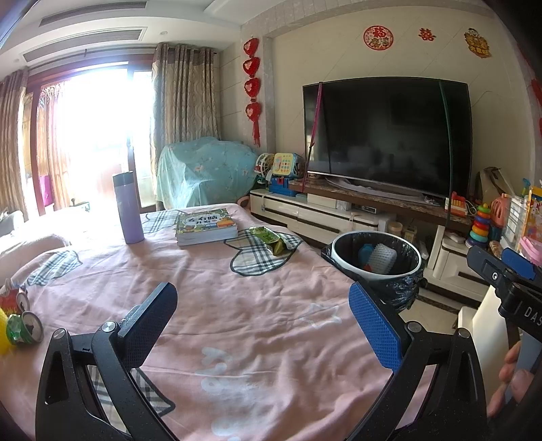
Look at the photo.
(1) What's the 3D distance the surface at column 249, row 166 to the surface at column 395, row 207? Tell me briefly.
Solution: Just about 1.30 m.
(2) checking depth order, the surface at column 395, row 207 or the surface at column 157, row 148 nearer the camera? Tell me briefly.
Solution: the surface at column 395, row 207
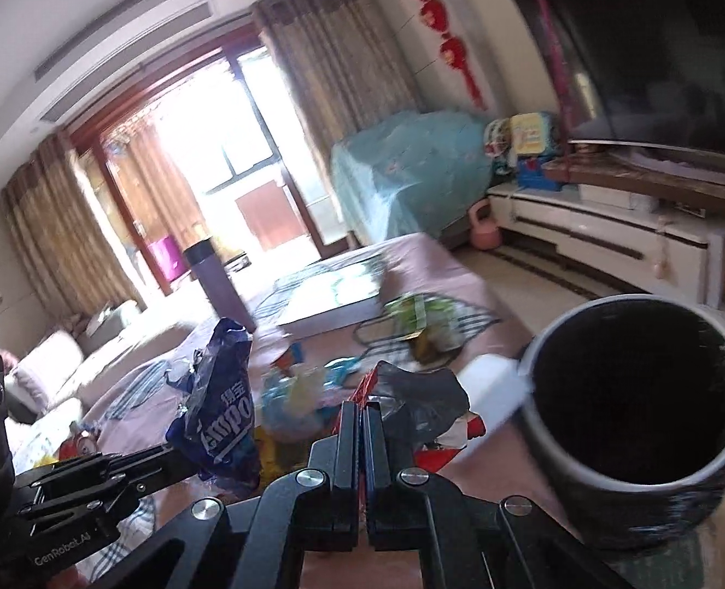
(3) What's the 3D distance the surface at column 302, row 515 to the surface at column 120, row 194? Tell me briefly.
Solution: Just about 2.97 m.
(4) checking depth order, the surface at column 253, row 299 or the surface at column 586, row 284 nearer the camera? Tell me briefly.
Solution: the surface at column 253, row 299
